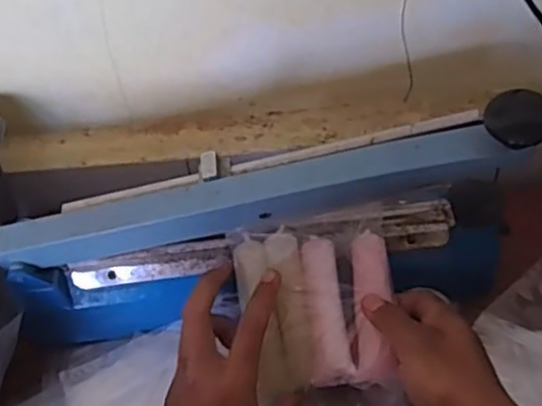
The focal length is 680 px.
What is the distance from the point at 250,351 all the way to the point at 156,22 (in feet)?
0.94

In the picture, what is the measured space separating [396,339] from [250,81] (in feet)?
0.96

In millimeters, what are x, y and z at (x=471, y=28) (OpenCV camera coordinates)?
(177, -154, 601)

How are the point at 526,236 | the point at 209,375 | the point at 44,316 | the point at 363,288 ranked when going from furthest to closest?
the point at 526,236
the point at 44,316
the point at 363,288
the point at 209,375

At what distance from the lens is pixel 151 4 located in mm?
563

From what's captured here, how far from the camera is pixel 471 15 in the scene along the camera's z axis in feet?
1.93

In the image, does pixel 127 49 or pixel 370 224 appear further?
pixel 127 49

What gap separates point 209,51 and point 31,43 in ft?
0.49

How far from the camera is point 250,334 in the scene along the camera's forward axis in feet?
1.57

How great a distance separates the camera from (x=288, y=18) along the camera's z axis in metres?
0.59

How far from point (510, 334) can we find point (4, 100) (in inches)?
19.45

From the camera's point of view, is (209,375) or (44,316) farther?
(44,316)

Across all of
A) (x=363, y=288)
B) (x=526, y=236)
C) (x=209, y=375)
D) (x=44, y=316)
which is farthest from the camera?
(x=526, y=236)

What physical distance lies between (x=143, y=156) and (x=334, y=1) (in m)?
0.23

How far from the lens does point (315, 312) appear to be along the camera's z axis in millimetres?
511

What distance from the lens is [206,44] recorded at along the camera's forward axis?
59.8 centimetres

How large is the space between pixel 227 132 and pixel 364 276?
0.22 meters

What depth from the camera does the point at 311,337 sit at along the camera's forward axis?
0.51 m

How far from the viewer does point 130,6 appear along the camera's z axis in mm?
564

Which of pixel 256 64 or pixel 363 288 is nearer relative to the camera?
pixel 363 288

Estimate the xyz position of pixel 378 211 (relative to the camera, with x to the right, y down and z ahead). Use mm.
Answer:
(83, 7, 530)

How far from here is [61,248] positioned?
0.53m

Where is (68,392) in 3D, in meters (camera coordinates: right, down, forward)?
(-0.165, 0.154, 0.560)
